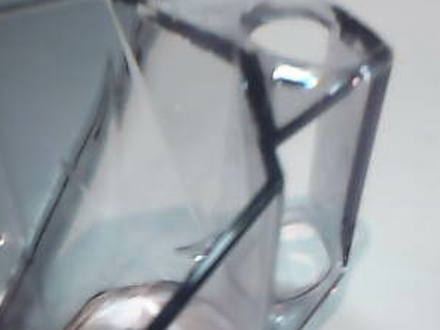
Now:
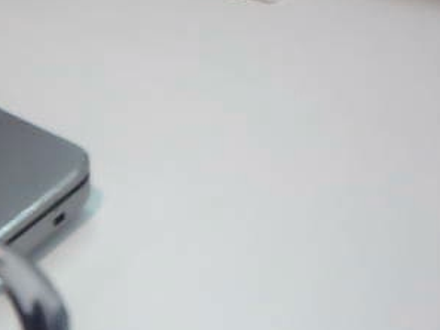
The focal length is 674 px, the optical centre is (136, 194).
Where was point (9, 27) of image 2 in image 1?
out of view
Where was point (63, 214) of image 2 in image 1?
out of view
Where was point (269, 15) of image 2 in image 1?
out of view
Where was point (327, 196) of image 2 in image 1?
out of view
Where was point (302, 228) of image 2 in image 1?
out of view
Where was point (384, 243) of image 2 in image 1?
out of view
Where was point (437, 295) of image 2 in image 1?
out of view
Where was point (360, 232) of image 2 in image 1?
out of view
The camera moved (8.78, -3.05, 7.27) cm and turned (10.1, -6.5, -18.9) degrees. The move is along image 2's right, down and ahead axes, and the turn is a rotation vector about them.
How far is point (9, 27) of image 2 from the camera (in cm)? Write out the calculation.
Match in image 1: out of view, so can't triangulate
Estimated depth ~ 32.3 cm
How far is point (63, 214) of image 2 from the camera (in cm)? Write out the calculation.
Match in image 1: out of view, so can't triangulate
Estimated depth ~ 20.9 cm
